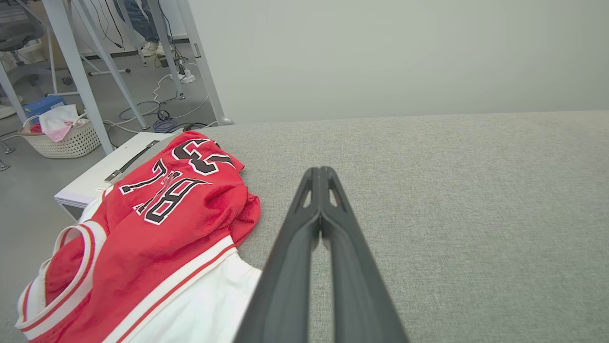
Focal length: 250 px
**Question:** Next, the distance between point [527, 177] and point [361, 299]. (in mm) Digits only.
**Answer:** 343

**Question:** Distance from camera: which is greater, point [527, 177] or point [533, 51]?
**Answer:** point [533, 51]

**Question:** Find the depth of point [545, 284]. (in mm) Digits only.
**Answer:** 201

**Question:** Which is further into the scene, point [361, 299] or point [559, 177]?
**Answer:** point [559, 177]

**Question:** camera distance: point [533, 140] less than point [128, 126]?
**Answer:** yes

